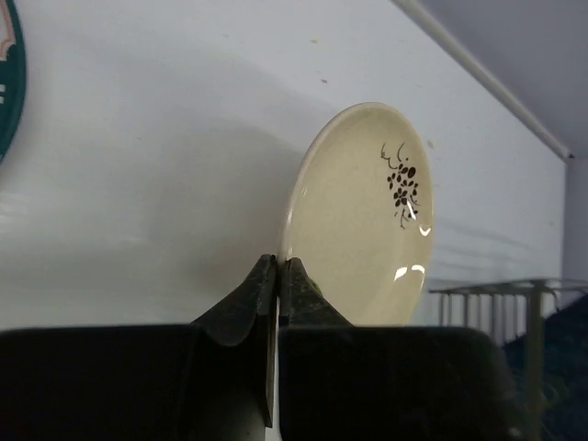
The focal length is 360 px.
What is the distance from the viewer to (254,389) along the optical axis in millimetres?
86

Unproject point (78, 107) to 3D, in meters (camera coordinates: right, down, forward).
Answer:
(-0.113, -0.061, 0.184)

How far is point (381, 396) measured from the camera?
30 millimetres

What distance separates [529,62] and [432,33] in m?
0.15

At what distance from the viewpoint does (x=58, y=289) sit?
176 millimetres

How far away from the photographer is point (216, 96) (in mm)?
231

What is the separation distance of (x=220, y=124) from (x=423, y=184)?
0.14 meters

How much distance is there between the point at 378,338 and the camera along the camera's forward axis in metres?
0.03

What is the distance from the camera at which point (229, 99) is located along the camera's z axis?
9.31 inches

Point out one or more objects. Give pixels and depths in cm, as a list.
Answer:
- cream plate (363, 220): 20.1 cm

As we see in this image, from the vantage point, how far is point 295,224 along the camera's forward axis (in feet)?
0.51

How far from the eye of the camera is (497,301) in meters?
0.45

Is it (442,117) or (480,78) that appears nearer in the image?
(442,117)

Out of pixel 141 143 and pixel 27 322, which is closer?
pixel 27 322

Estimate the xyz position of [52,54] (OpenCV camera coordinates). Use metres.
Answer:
(-0.122, -0.086, 0.178)

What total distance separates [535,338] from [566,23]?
0.34 metres

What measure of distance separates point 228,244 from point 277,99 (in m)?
0.11

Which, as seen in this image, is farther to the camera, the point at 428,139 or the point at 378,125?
the point at 428,139
